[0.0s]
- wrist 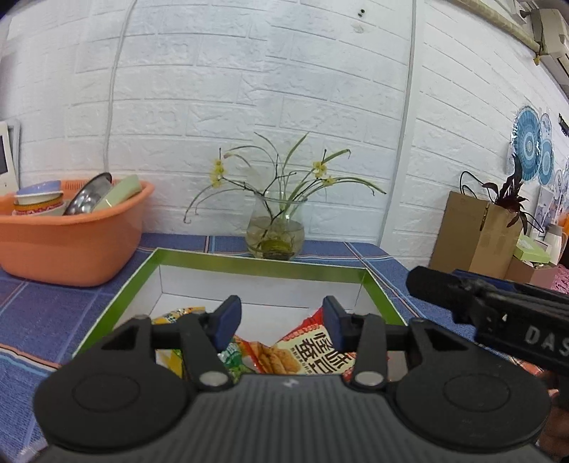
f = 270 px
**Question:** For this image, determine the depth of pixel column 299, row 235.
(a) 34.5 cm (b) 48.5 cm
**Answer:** b

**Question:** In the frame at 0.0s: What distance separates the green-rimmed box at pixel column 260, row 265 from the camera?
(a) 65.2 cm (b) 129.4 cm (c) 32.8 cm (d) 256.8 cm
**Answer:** c

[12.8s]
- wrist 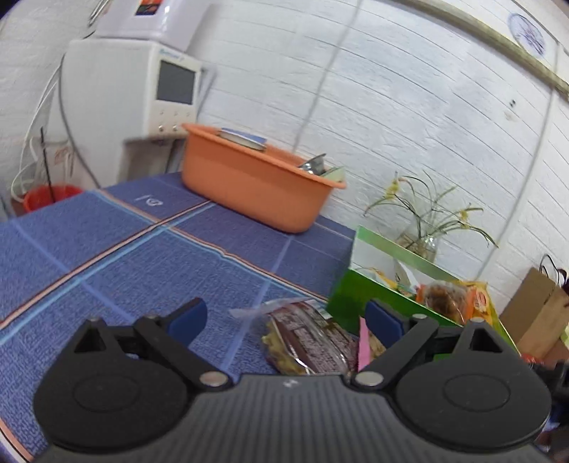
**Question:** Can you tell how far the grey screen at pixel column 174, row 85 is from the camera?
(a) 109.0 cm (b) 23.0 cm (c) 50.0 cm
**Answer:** c

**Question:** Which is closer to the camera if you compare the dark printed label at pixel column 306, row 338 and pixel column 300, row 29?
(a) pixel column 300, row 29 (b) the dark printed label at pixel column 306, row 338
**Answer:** b

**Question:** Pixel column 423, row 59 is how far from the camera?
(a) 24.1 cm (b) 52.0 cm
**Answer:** b

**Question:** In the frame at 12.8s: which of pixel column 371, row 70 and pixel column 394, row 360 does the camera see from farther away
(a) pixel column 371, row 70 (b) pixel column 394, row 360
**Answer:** a

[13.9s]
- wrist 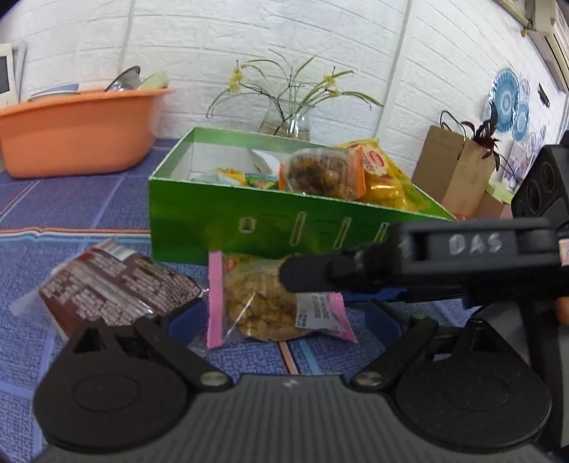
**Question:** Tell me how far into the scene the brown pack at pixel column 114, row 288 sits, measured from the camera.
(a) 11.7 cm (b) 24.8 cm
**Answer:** a

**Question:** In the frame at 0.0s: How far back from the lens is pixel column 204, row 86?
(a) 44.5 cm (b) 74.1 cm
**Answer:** a

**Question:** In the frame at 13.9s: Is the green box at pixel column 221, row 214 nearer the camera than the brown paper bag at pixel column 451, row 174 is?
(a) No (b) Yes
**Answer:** b

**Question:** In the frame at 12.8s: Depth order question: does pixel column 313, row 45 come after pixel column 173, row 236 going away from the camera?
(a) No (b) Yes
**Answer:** b

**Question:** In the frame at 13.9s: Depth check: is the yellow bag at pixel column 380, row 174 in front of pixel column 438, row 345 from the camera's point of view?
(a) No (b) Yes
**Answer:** a

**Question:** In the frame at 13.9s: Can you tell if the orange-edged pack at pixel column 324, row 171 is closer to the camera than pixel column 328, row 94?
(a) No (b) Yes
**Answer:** b

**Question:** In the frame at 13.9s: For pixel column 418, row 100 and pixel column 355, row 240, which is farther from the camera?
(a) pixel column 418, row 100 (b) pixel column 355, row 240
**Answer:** a

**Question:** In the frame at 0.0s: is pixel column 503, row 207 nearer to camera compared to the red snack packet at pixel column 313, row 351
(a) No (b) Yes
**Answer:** a

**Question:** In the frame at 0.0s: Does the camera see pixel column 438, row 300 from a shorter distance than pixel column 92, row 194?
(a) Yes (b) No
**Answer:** a

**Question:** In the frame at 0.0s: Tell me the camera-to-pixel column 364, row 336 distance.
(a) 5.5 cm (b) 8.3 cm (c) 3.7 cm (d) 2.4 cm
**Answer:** b

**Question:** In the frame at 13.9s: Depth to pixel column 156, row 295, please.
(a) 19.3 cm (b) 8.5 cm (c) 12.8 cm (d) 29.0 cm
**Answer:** c

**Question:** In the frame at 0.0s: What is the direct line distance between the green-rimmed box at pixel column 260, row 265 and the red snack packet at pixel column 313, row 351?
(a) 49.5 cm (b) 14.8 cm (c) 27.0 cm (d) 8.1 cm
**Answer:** b

